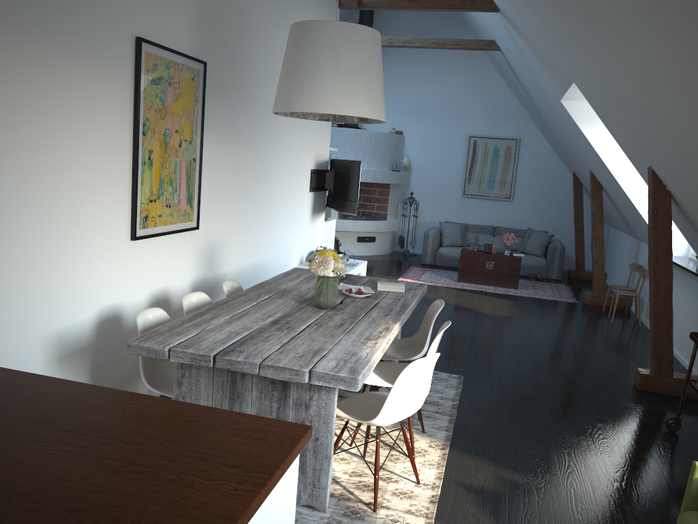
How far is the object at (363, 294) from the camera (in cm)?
422.6
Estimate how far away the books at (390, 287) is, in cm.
458.3
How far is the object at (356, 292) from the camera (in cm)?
423.4
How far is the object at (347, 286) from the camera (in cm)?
444.7
